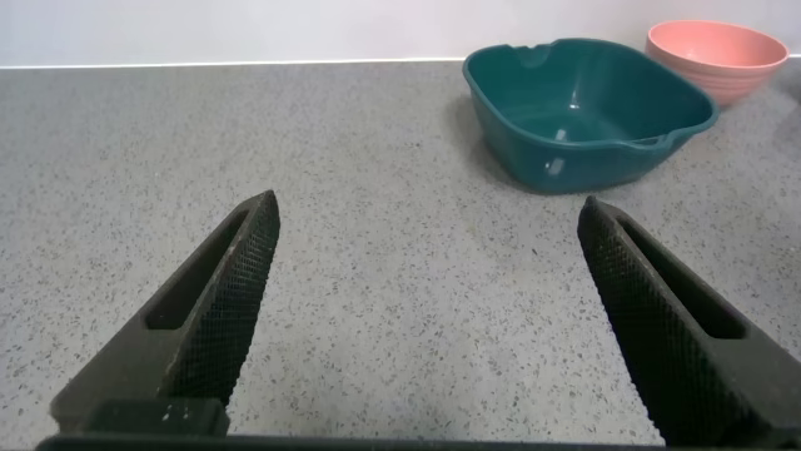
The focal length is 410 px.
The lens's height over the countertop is 0.263m.
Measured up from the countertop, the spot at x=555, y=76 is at 0.040m.
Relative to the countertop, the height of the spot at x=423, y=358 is 0.000m.
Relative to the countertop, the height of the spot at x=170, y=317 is 0.194m.
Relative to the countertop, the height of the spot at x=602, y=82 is 0.041m.
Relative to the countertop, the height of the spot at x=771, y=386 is 0.198m.
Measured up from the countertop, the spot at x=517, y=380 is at 0.000m.
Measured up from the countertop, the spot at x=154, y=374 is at 0.199m.
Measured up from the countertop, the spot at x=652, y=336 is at 0.185m.
